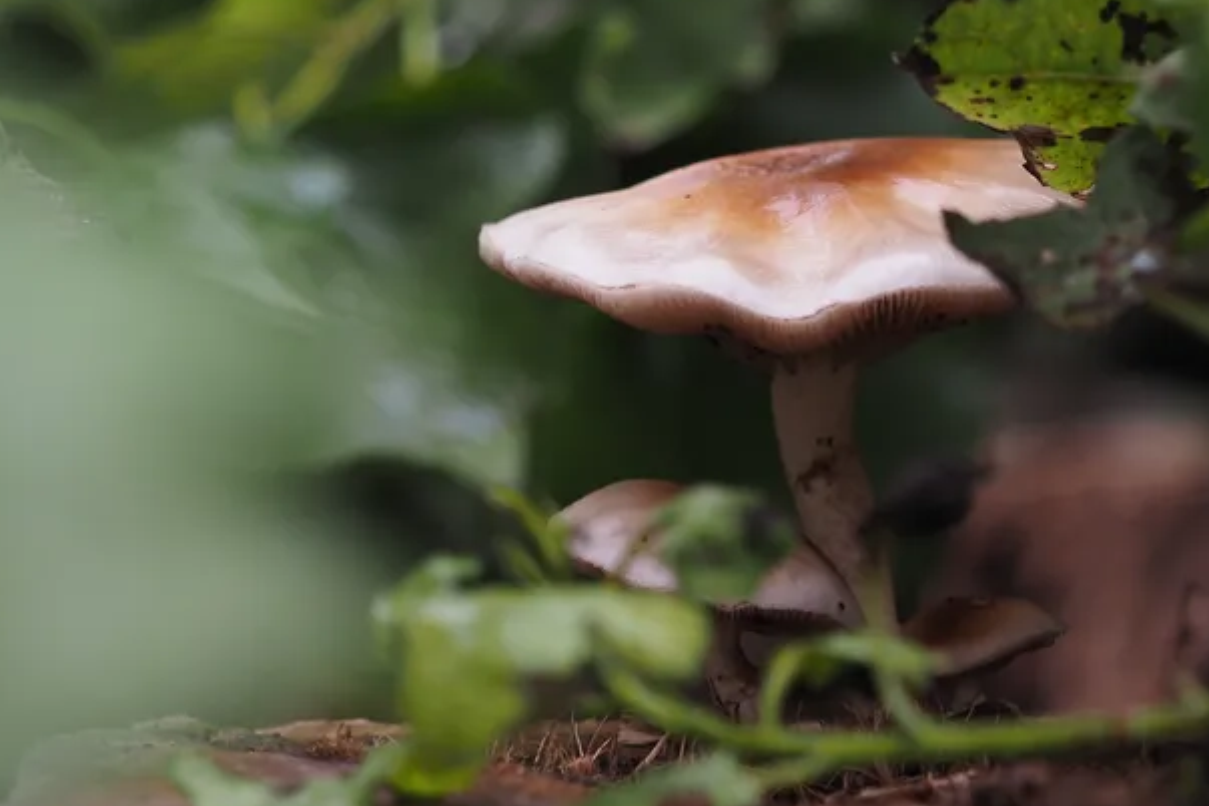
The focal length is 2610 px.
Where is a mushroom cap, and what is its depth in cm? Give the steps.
Position in the image: (782, 243)
Edges: (492, 263), (1071, 203)
Size in the image = sqrt((1071 - 492)^2 + (263 - 203)^2) = 582 px
True size: about 6.6 cm
Distance from the camera = focal length * true size / size in the image = 2610 * 6.6 / 582 = 29.6 cm
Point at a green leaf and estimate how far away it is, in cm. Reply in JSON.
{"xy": [1061, 33], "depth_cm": 27.4}
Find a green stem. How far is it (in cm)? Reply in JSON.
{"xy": [1031, 732], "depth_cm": 22.9}
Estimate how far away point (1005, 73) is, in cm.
27.9
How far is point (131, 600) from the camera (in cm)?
24.8
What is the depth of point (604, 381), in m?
0.430
